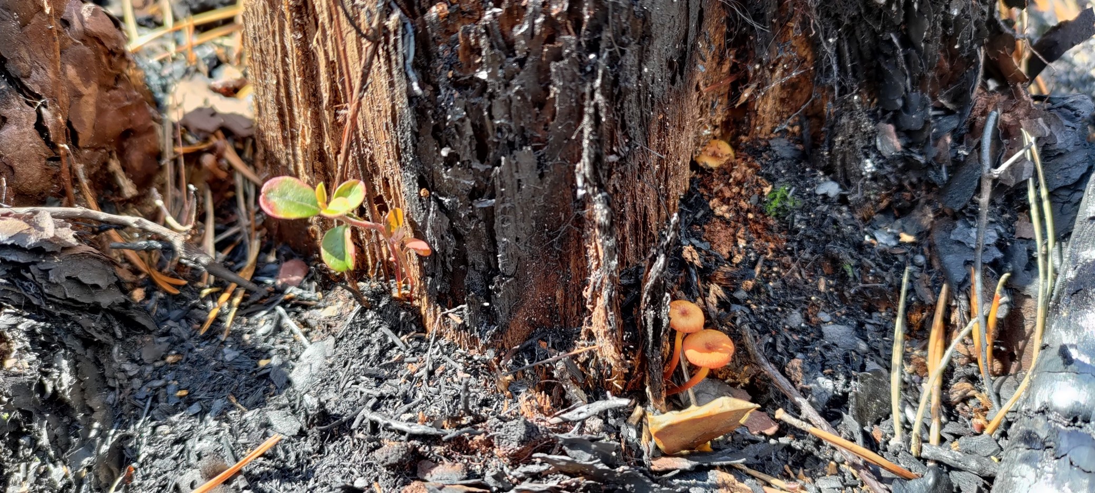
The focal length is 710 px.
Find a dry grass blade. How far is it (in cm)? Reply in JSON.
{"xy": [1039, 315], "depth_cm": 18.0}
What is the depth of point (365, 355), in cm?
18.4
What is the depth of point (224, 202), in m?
0.229
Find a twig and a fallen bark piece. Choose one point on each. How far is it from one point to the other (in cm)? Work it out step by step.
Twig: pixel (980, 248), depth ≈ 19.0 cm
Fallen bark piece: pixel (698, 424), depth ≈ 16.6 cm
Offset in the image plane ≈ 9.0 cm
Depth offset = 19.0 - 16.6 = 2.4 cm
Total distance = sqrt(offset in the image plane^2 + depth offset^2) = sqrt(9.0^2 + 2.4^2) = 9.3 cm
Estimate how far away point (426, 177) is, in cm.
16.2
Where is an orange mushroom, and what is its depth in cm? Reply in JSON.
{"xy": [682, 326], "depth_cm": 17.3}
